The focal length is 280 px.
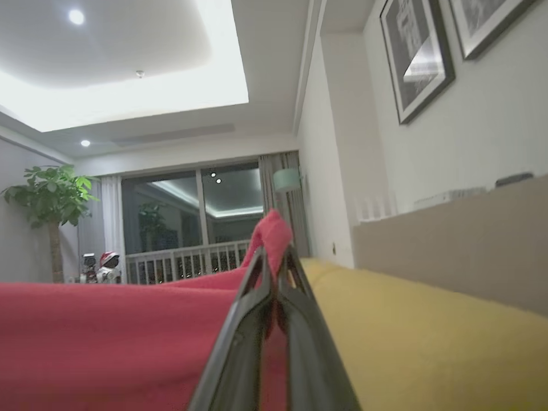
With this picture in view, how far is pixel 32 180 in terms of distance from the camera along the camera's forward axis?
2.779 m

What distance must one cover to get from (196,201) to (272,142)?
1.265 metres

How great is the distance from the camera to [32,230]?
274.7 centimetres

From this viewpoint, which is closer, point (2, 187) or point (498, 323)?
point (498, 323)

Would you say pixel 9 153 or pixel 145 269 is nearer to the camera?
pixel 9 153

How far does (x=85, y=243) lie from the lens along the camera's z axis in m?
3.189

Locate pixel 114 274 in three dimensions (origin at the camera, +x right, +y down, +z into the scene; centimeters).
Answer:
(-152.8, 66.7, 267.7)

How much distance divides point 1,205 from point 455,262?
11.220ft

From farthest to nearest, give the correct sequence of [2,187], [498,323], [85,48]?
[2,187], [85,48], [498,323]

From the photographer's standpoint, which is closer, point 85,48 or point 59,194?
point 85,48

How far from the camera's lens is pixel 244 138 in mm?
3484

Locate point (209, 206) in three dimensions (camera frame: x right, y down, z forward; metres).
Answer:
(-0.850, 0.013, 3.751)

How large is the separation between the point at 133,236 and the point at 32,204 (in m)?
1.119

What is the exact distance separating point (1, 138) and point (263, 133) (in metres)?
2.631

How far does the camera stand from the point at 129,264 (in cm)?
350.4

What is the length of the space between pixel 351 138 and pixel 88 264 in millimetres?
2517

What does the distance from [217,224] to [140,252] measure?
1024 mm

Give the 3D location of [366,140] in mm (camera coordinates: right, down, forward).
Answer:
(566, -395, 1725)

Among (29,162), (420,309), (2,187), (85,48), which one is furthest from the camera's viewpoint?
(29,162)

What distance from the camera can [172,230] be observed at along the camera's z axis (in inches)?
143.58

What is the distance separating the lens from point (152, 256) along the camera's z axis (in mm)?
3535

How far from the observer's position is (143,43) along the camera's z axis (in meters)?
1.920

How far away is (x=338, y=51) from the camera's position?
1834mm
